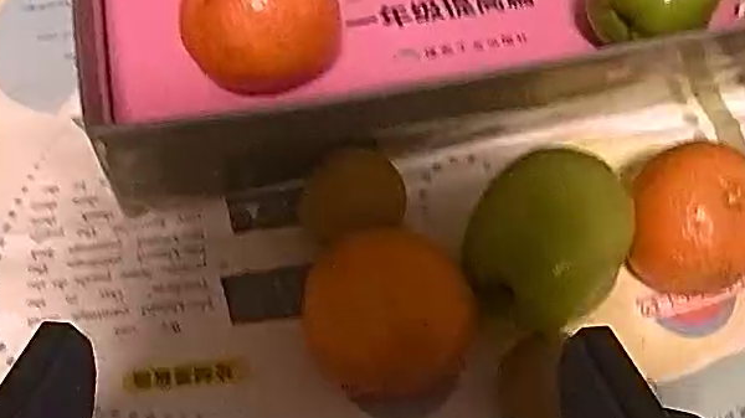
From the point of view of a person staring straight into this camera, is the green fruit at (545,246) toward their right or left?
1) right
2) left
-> 2) left
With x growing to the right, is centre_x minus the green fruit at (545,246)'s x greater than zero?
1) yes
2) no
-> 2) no
